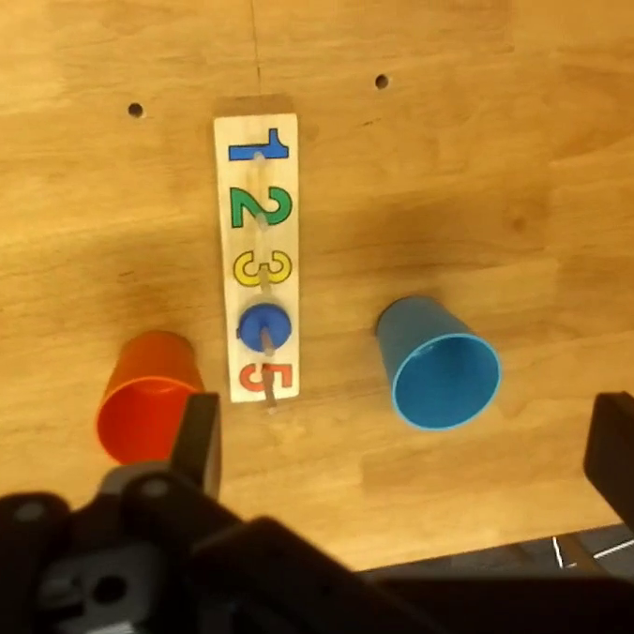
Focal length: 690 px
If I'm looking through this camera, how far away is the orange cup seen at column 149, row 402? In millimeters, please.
530 millimeters
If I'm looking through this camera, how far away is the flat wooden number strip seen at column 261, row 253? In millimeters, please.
487 millimeters
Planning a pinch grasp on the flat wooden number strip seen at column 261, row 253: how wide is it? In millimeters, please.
55 millimeters
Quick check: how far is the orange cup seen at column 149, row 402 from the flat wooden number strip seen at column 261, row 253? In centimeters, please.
14.7 centimeters
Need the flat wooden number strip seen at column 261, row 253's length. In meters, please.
0.210 meters
